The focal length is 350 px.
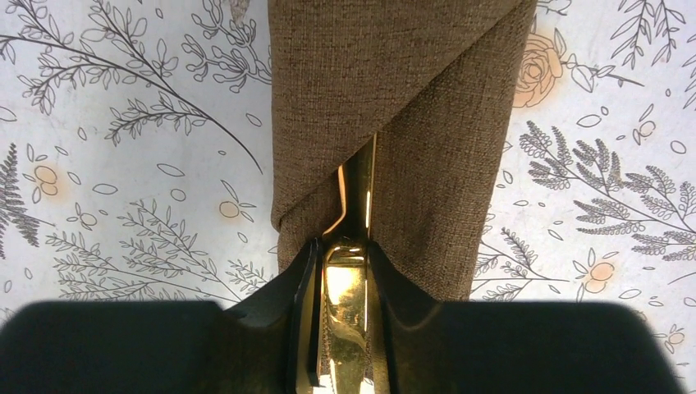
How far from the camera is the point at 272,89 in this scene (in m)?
0.122

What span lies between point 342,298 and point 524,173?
0.090m

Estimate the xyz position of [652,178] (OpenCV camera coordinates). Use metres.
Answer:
(0.126, -0.009, 0.145)

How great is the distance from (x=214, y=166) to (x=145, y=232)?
0.049 meters

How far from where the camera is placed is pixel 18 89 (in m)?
0.134

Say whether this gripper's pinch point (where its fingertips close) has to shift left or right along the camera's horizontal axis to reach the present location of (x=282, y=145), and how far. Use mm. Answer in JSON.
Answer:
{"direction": "left", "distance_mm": 21}

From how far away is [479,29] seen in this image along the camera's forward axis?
0.110 meters

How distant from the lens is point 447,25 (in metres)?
0.109

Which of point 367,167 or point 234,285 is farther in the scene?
point 234,285

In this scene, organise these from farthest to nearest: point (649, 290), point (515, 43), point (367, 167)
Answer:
point (649, 290)
point (367, 167)
point (515, 43)

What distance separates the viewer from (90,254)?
164mm

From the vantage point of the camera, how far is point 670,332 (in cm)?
17.8

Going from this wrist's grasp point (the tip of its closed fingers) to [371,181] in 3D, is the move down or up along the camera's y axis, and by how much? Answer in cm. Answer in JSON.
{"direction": "up", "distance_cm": 2.6}

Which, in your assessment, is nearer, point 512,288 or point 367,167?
point 367,167

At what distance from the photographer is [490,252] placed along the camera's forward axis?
0.161m

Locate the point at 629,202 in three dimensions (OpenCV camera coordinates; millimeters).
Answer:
(120, 1, 150)

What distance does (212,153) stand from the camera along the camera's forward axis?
14.4 cm

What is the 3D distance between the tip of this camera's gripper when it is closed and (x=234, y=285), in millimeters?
62

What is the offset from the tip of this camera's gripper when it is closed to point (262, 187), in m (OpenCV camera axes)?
(-0.035, -0.024, 0.000)

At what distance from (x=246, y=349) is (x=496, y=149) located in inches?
4.35

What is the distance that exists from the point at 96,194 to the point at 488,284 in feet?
0.598

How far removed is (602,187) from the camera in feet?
0.482

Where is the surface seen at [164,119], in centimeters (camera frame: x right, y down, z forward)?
(-7.3, -3.2, 13.8)

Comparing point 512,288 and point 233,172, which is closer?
point 233,172

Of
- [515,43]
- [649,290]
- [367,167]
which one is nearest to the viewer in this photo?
[515,43]

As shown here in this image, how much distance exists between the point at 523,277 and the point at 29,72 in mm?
222

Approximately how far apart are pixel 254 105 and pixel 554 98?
114mm
